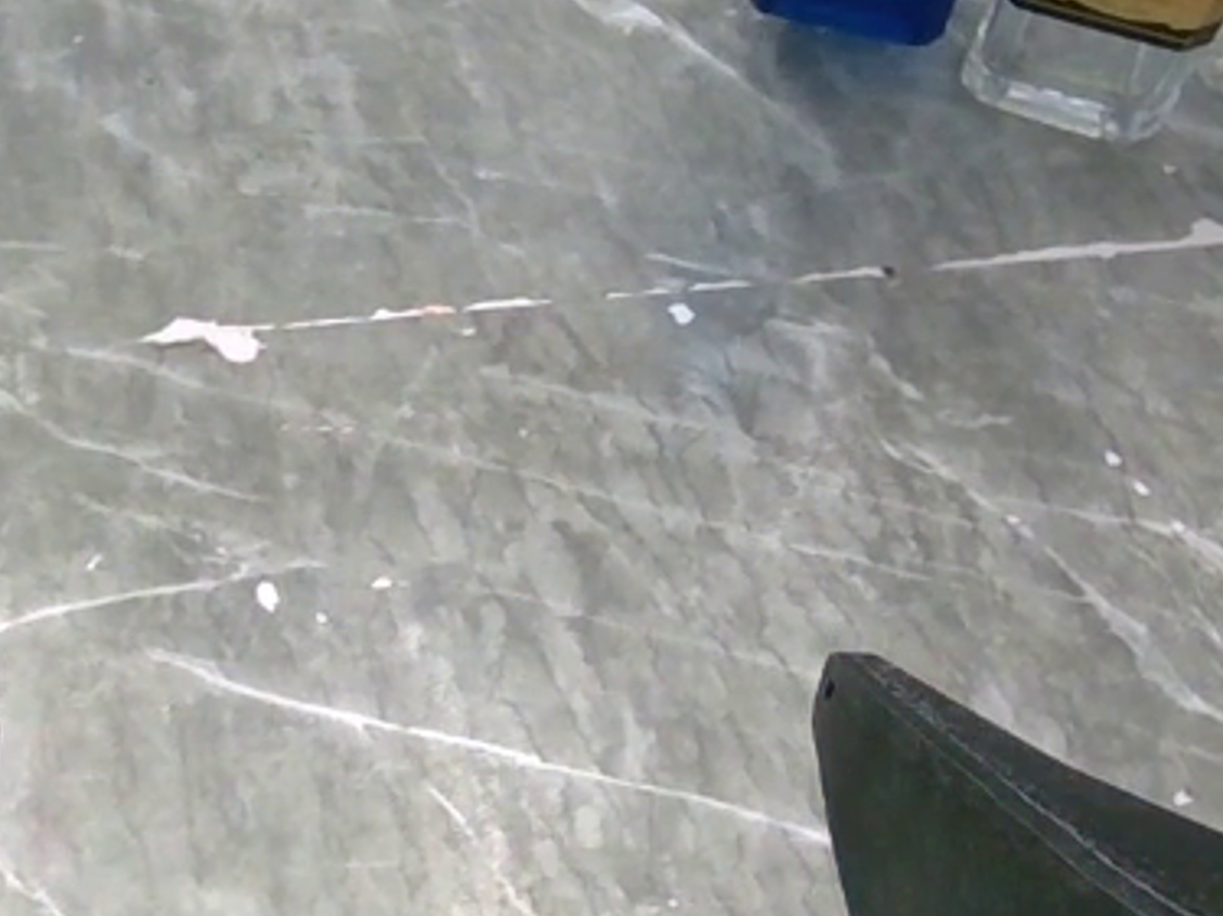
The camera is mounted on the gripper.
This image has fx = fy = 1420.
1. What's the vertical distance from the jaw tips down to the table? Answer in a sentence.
The drop is 0.185 meters.
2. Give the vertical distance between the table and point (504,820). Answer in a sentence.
Its height is 0.000 meters.
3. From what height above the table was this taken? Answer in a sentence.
The camera is at 0.324 meters.
